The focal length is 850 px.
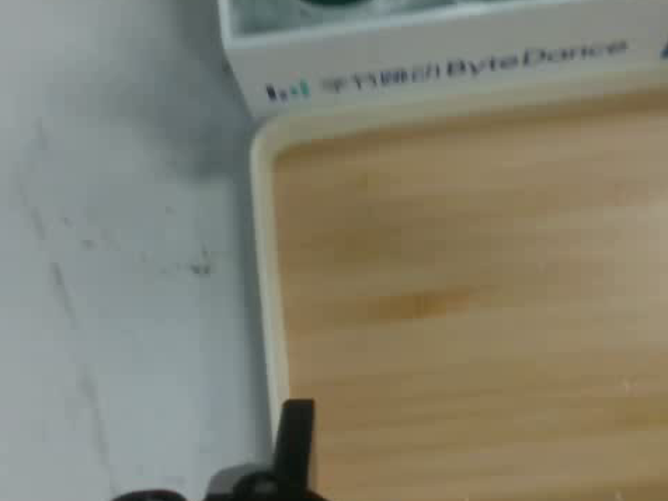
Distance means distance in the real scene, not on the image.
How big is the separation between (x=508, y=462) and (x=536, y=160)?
13.2 cm

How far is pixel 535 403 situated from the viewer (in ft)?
1.145

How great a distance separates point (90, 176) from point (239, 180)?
7.0cm

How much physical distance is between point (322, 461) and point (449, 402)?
0.059 m

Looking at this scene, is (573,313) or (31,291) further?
(31,291)

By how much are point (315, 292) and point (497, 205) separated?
0.089m

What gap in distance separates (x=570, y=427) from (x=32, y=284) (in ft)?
0.796

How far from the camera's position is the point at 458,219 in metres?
0.372

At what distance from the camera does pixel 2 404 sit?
0.374 metres

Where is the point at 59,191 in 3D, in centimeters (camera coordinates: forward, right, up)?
(39.8, -12.6, 2.7)

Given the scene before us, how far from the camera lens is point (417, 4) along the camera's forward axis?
0.402m

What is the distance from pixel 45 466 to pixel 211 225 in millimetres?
125

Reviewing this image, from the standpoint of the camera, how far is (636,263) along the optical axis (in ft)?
1.181

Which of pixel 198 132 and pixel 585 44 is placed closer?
pixel 585 44

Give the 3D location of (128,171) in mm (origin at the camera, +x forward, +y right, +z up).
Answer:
(397, -95, 36)

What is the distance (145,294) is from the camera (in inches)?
14.99

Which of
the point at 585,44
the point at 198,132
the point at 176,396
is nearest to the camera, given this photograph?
the point at 585,44

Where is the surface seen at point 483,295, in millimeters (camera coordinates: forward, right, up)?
(363, 64, -19)

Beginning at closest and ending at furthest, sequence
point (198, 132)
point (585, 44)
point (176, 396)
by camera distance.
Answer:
point (585, 44)
point (176, 396)
point (198, 132)

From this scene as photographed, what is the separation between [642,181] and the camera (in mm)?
369

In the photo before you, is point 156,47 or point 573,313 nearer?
point 573,313

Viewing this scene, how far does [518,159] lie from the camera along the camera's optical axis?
0.377 meters

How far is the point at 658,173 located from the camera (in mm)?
369
